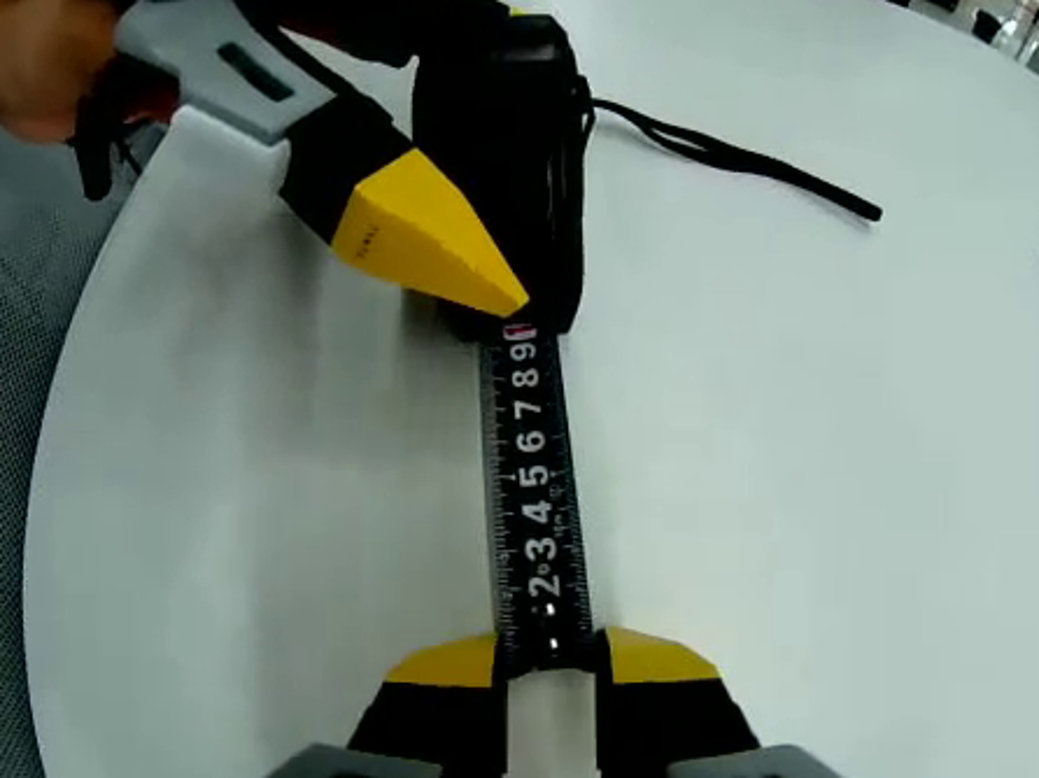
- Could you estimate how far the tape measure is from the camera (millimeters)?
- Estimated at 119 millimetres.
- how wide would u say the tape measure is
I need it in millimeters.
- I'd put it at 23 millimetres.
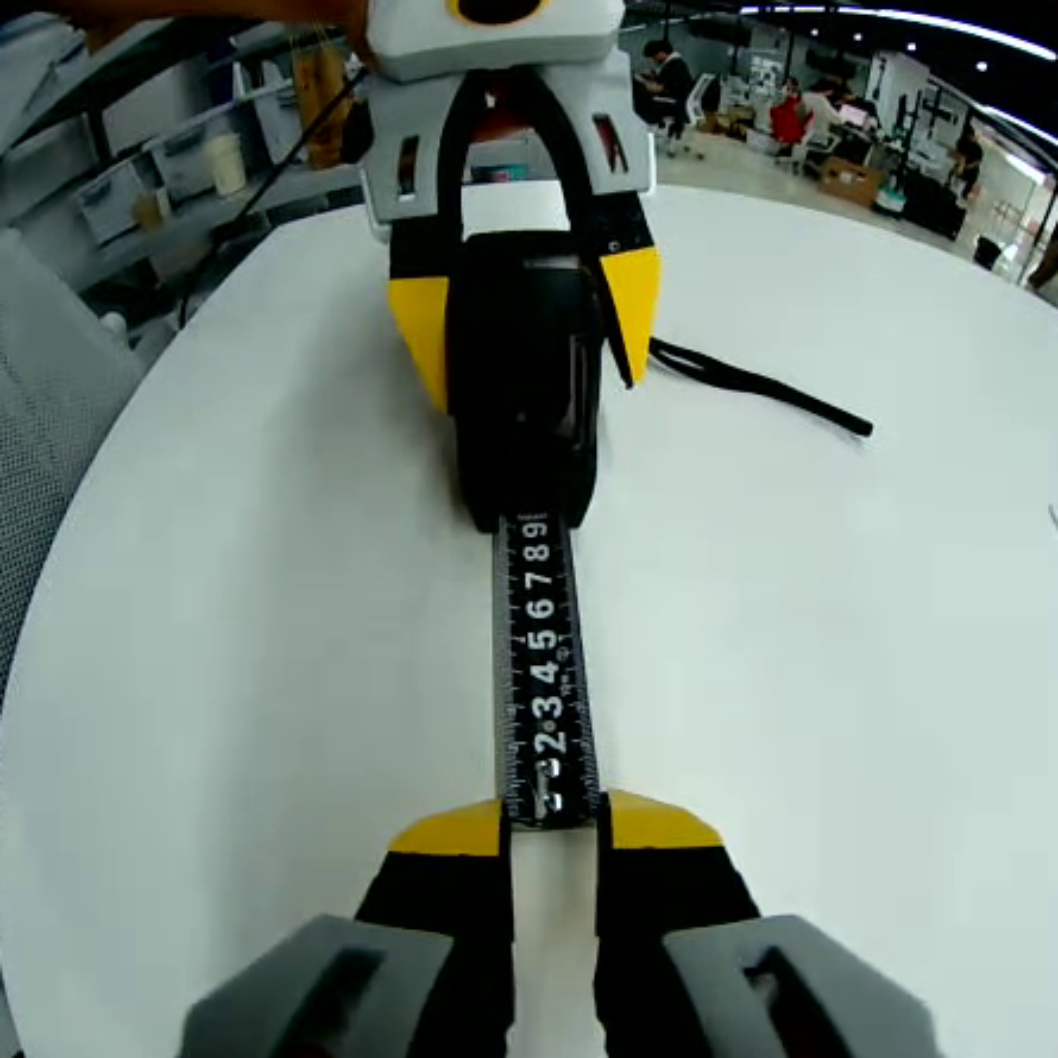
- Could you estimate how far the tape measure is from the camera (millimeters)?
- Estimated at 117 millimetres.
